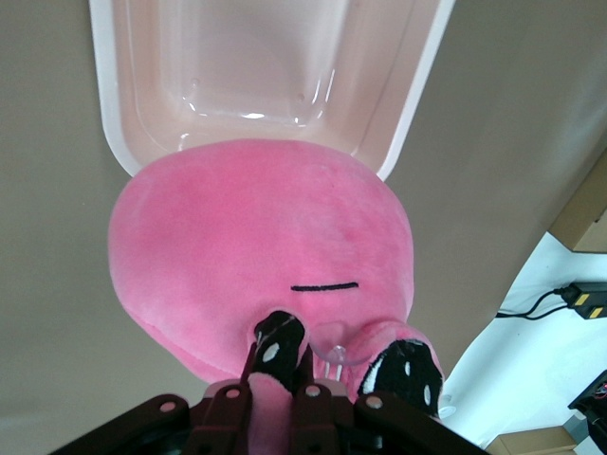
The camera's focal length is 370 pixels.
depth to the surface at (267, 72): 0.385 meters
foreground pick, the surface at (542, 22) vs the surface at (178, 53): The surface at (178, 53)
lens-to-surface at (348, 363) distance: 0.158 meters
estimated depth of the surface at (60, 118): 0.369 meters
the surface at (284, 46) camera depth: 0.375 meters
the surface at (45, 143) distance from lens: 0.380 meters
